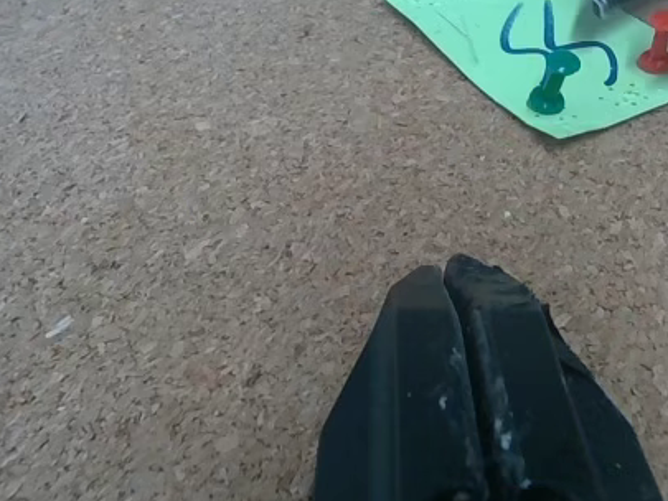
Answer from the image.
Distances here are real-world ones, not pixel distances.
Checking: how far is the point at column 119, row 262 from the point at column 10, row 480?

About 39 millimeters

Work out how far the point at column 338, row 304 is from the camera's viewpoint.

About 108 millimeters

The point at column 10, row 480 is how far from the camera?

About 95 millimeters

How far is the point at column 33, row 429 from where the picture was taken?

About 100 millimeters

